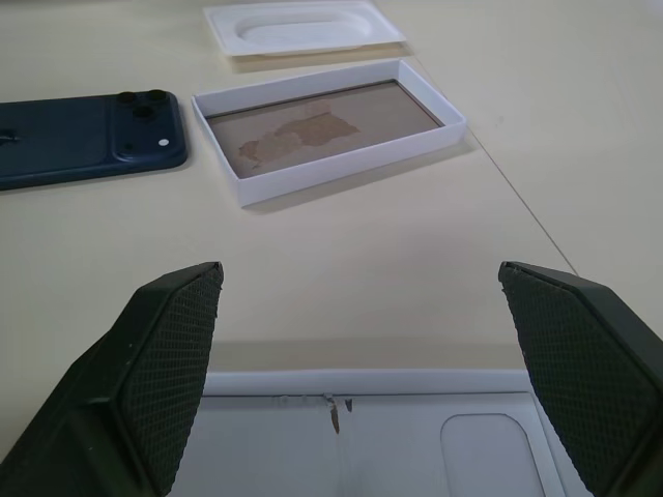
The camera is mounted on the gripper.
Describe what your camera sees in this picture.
Two dark, textured gripper fingers reach over a pale surface holding a dark blue smartphone, an open white box with a brownish-grey inside, a shallow white tray-like piece, and another white tray or box partly in view at the bottom.
Tell which is farther away: point <576, 442> or the box at <330, 126>.
The box at <330, 126>.
Compute the norm of the vector from point <249, 66> to the box at <330, 126>. Round it. Spell it out.
Four inches.
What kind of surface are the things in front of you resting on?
They are on a smooth, pale cream-coloured surface with a thin seam line across it.
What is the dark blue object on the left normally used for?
It's a smartphone, used for things like calling, messaging and taking photos.
